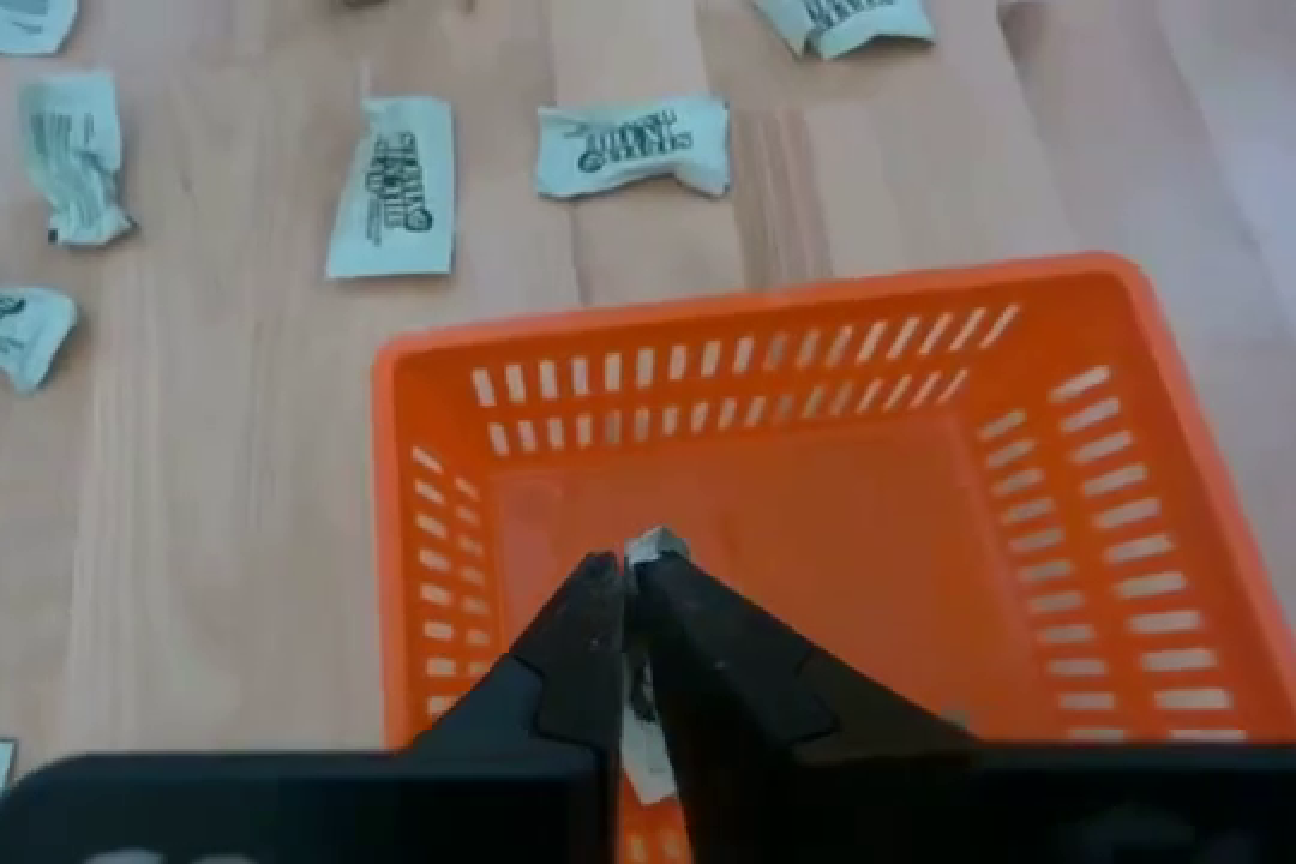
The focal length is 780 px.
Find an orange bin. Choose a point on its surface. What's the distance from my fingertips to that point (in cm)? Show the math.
Where the fingertips would meet: pixel (625, 575), depth ~ 11.0 cm
Orange bin: pixel (913, 442), depth ~ 19.8 cm
Forward = object depth - fingertip depth = 19.8 - 11.0 = 8.8 cm
Right of the fingertips ~ 8.2 cm
Down from the fingertips ~ -1.8 cm
Distance = sqrt(forward**2 + right**2 + down**2) = sqrt(8.8**2 + 8.2**2 + (-1.8)**2) = 12.2 cm
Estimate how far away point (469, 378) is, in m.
0.164
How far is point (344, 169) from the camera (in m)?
0.238
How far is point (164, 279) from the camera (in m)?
0.229
